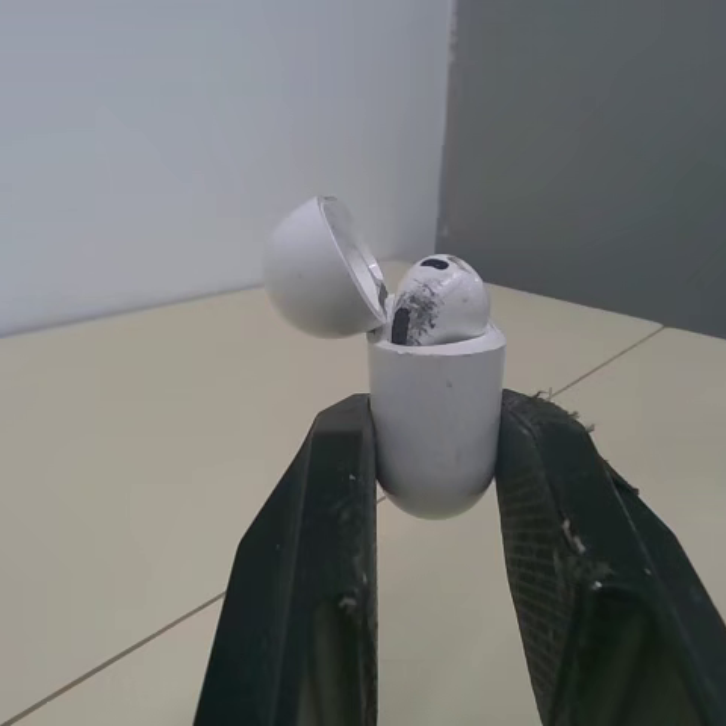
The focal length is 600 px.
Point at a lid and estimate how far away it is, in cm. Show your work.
Location: (322, 276)
Edge pixels: (288, 217), (352, 333)
Size in the image = sqrt((352 - 288)**2 + (333 - 217)**2) = 132 px
True size ~ 1.8 cm
Depth = focal length * true size / size in the image = 600 * 1.8 / 132 = 8.2 cm
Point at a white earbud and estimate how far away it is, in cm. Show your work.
Location: (440, 306)
Edge pixels: (395, 300), (487, 300)
Size in the image = 487 - 395 = 92 px
True size ~ 1.3 cm
Depth = focal length * true size / size in the image = 600 * 1.3 / 92 = 8.5 cm
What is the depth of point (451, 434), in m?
0.08
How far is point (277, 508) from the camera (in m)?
0.07
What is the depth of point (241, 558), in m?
0.06
